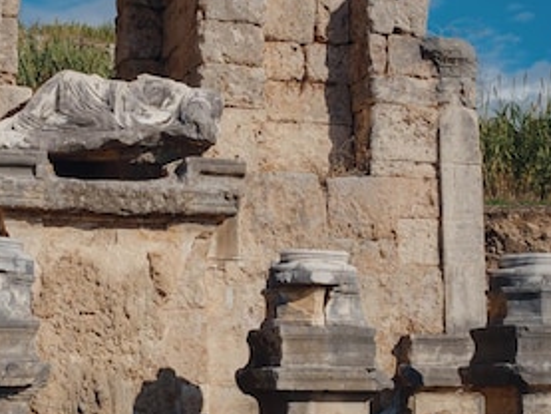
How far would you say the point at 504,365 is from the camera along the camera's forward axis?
26.9 ft

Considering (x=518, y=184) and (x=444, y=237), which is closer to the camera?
(x=444, y=237)

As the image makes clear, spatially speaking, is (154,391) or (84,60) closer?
(154,391)

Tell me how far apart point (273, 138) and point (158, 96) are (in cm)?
184

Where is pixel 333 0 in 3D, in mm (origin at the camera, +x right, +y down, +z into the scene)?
(498, -1794, 11259)

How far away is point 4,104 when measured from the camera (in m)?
9.82

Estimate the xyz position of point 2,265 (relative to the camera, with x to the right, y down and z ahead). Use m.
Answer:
(-1.57, 0.34, 7.28)

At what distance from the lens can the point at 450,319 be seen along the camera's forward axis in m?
10.5

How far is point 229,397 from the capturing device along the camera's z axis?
31.4 ft

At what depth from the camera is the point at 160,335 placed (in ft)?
29.1

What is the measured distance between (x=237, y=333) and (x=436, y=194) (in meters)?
2.16

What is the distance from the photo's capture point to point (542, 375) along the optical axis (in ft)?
26.6

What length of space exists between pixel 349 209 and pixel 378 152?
1.88ft

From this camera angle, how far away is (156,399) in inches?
345

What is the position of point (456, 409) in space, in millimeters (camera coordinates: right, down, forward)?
(1336, 1498, 9677)

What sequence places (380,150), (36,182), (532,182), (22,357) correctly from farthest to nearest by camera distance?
(532,182) → (380,150) → (36,182) → (22,357)

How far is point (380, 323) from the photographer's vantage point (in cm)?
1032

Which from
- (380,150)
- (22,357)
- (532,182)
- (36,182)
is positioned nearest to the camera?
(22,357)

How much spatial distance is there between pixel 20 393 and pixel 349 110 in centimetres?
497

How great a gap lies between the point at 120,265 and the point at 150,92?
4.25 ft

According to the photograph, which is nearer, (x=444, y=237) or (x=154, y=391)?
(x=154, y=391)

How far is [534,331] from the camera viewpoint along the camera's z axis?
8227mm

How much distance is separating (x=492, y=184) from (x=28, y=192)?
10.2 meters
